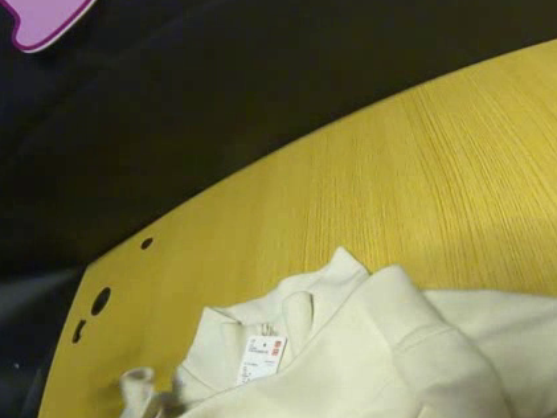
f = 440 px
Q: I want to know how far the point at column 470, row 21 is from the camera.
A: 415 mm.
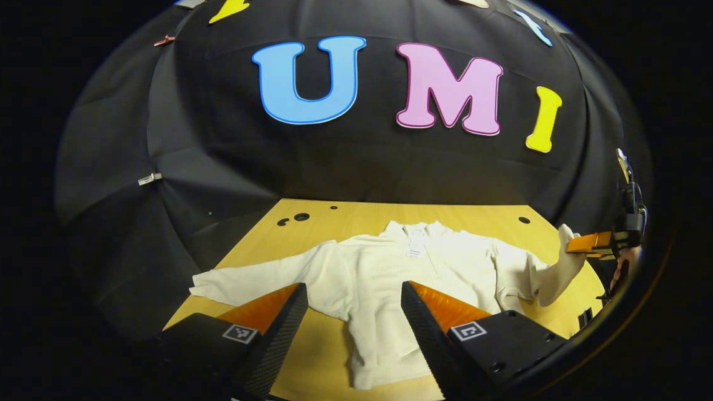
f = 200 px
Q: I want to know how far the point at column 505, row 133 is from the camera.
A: 509 mm.
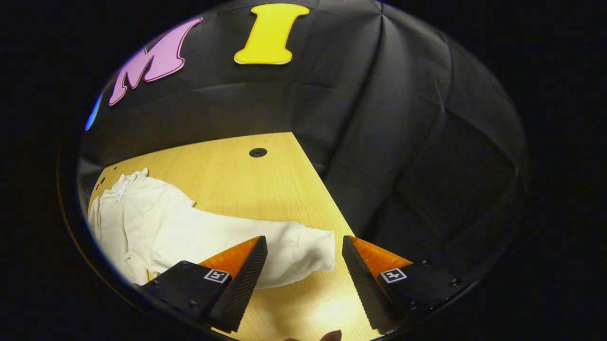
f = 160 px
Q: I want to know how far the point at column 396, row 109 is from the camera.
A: 395 mm.
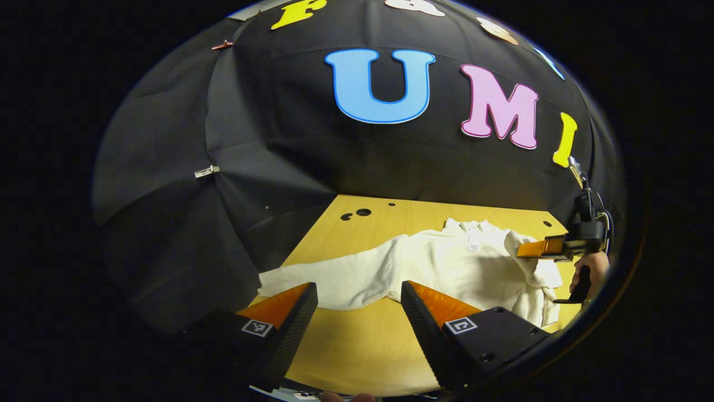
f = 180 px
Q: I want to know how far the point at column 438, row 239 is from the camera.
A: 454 mm.
